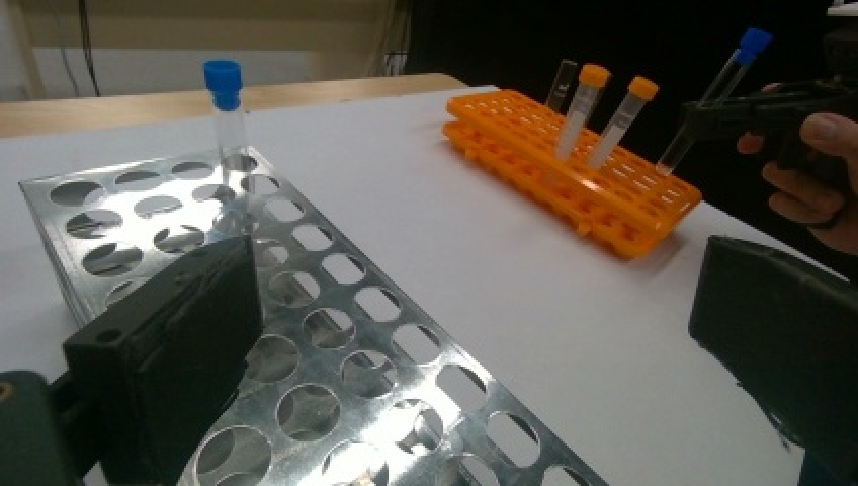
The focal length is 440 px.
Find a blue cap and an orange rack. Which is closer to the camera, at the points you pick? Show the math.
Blue cap: pixel (221, 69), depth: about 19.4 cm
Orange rack: pixel (624, 203), depth: about 35.9 cm
Compare the depths: 19.4 < 35.9
Answer: blue cap
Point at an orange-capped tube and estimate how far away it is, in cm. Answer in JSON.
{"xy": [642, 88], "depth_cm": 35.2}
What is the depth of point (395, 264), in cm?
30.9
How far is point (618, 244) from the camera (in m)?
0.372
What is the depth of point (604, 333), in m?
0.306
